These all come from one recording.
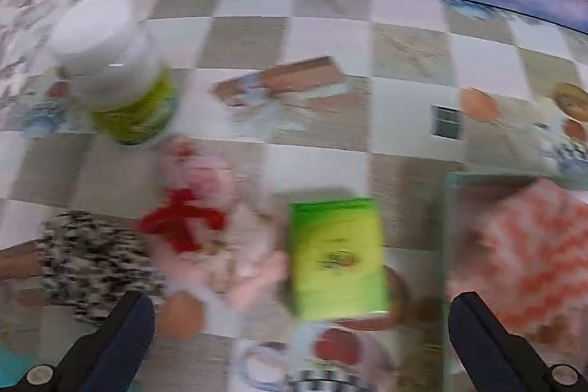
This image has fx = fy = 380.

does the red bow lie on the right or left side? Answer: Left
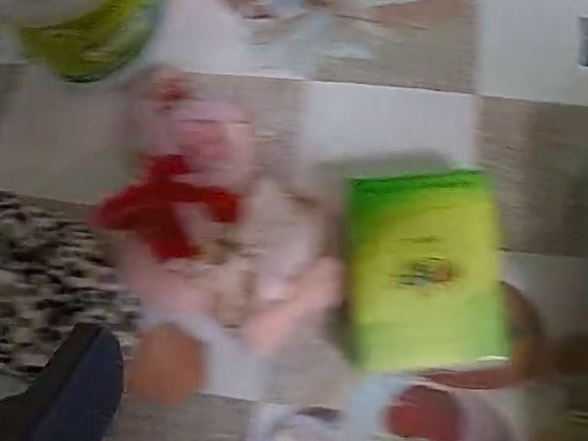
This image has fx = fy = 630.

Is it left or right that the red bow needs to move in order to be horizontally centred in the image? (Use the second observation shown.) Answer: Right
